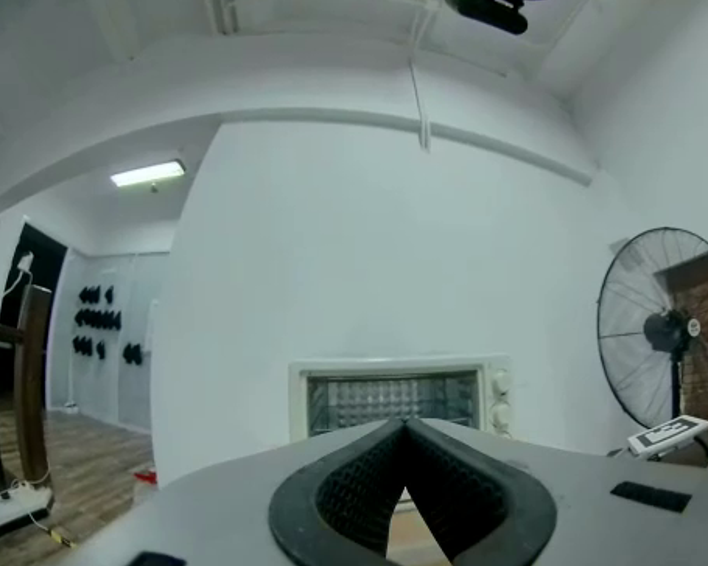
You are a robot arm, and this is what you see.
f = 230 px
Of the oven at column 394, row 397 and the surface at column 394, row 274, the one in front from the camera's view is the oven at column 394, row 397.
The depth of the surface at column 406, row 193 is 0.947m.
The distance from the camera to the surface at column 439, row 313 is 0.797m.
Looking at the surface at column 273, row 246 and the surface at column 341, row 87, what sits nearer the lens is the surface at column 273, row 246.
Looking through the camera, the surface at column 441, row 115 is about 1.062m away.
